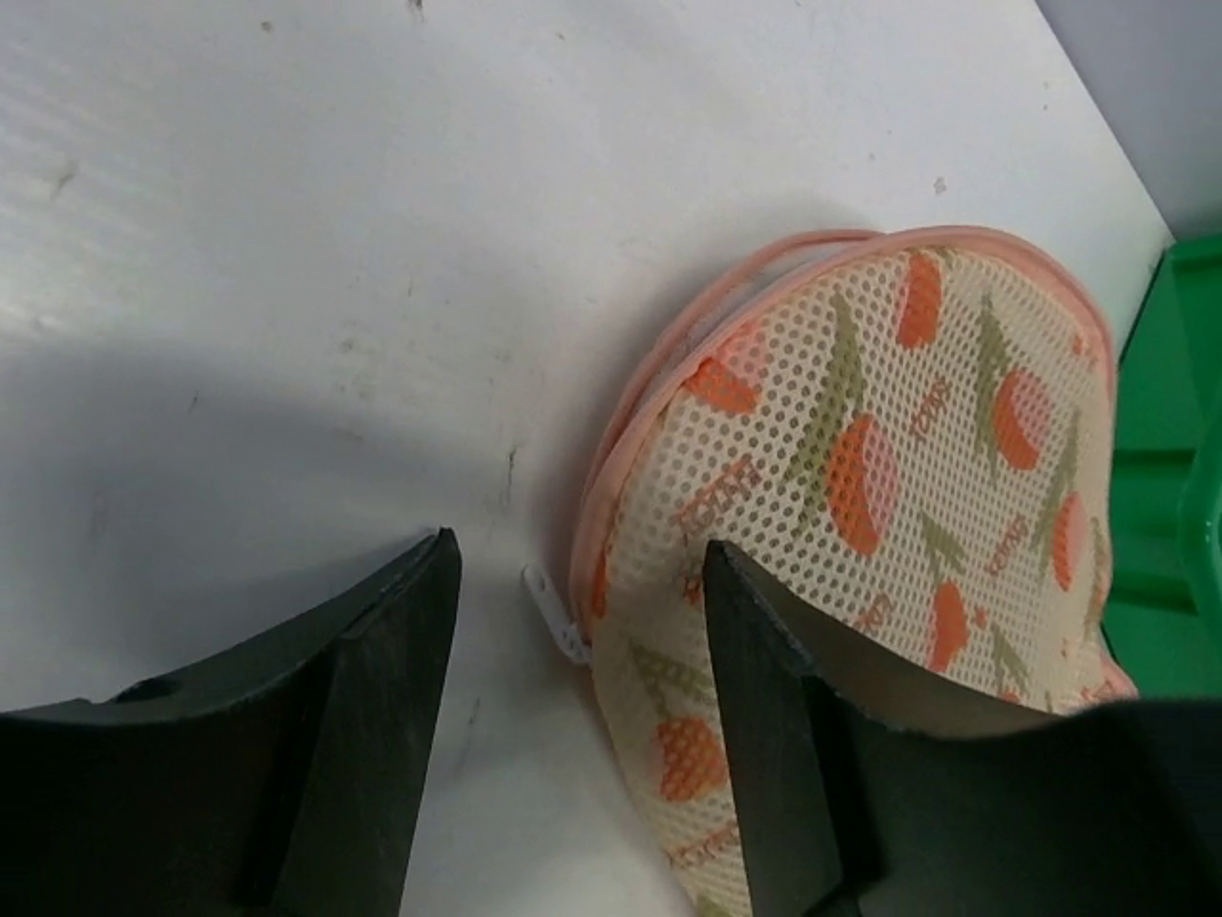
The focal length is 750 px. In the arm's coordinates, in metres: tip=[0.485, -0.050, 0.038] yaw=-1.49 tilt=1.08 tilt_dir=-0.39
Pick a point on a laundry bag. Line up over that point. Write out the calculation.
Laundry bag: at (875, 411)
Where the gripper would land: (568, 550)
Error right in the picture ≈ 0.063 m
Error up in the picture ≈ 0.030 m
Picture right, in the arm's axes = (cos(yaw), sin(yaw)) = (cos(-1.49), sin(-1.49)) = (0.081, -0.997)
Picture up, in the arm's axes = (-sin(yaw), cos(yaw)) = (0.997, 0.081)
Move = error right × picture right + error up × picture up = 0.063 × (0.081, -0.997) + 0.030 × (0.997, 0.081) = (0.035, -0.060) m
Goal = tip + move = (0.485, -0.050) + (0.035, -0.060) = (0.520, -0.110) m
Length of the move = √(0.035² + (-0.060)²) = 0.069 m
Lined up before the move (within 0.02 m)? 0.069 ≥ 0.02, so no
